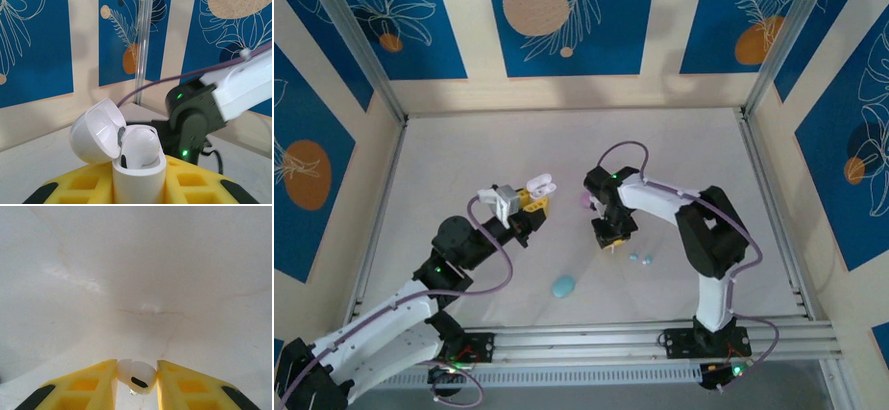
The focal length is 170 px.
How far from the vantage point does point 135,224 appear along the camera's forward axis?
0.072m

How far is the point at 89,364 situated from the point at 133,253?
0.298 feet

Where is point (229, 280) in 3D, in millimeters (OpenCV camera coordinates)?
(46, -13, 80)

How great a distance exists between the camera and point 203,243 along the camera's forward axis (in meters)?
0.073

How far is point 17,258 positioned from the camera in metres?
0.087

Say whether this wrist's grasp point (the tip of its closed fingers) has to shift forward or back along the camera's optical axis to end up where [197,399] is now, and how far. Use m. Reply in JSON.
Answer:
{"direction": "back", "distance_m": 0.037}

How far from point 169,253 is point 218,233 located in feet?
0.072

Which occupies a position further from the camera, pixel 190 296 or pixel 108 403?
pixel 190 296

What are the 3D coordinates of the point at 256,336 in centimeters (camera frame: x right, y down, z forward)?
(7.0, 1.7, 9.5)

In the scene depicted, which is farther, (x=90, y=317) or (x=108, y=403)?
(x=90, y=317)

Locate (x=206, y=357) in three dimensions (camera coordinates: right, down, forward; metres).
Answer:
(0.047, 0.033, 0.108)

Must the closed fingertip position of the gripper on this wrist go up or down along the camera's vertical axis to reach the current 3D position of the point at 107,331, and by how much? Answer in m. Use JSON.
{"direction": "up", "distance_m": 0.019}

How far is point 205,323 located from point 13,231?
111 millimetres

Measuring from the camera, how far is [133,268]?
0.083 m

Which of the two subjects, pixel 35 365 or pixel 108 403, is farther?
pixel 35 365

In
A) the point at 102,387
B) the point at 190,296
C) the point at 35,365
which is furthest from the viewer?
the point at 35,365

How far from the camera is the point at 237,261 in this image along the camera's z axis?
0.075 meters

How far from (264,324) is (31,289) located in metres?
0.134

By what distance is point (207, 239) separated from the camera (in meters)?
0.072

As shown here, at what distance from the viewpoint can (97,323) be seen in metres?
0.104

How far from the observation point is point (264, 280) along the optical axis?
0.078 meters

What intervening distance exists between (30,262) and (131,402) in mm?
133

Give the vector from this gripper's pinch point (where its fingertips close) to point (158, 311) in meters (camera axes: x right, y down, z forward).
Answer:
(0.012, -0.032, 0.000)

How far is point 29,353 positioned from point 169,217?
0.135 m

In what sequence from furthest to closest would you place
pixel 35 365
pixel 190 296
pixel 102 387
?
pixel 35 365 > pixel 190 296 > pixel 102 387

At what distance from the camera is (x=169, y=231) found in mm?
72

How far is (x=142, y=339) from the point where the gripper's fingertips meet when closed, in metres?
0.019
